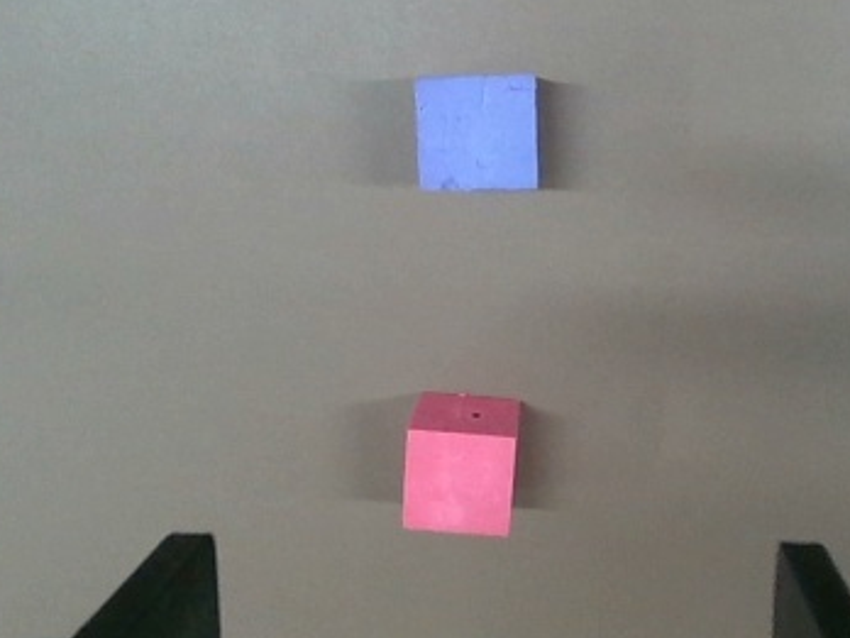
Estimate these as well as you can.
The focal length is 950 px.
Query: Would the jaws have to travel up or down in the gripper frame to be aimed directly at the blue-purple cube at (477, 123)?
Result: Up.
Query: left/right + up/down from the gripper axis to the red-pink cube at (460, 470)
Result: Left by 4.4 cm; down by 9.7 cm.
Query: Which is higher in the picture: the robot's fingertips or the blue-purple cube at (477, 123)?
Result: The blue-purple cube at (477, 123).
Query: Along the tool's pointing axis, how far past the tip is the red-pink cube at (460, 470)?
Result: 35.0 cm.
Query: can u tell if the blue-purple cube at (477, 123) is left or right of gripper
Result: Left.
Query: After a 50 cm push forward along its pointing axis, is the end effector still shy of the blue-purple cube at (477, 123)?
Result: No.
